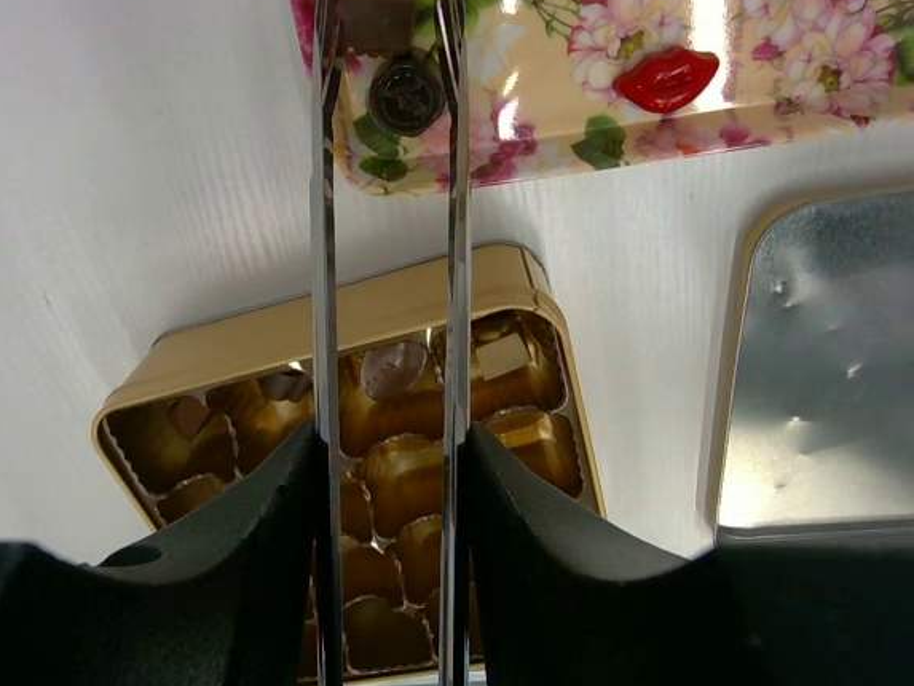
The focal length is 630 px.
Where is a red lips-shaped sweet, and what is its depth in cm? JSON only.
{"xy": [667, 78], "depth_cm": 20.5}
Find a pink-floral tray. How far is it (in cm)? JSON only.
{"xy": [812, 47], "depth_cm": 20.5}
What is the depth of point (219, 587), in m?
0.057
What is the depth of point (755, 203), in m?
0.234
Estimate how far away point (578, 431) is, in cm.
22.5
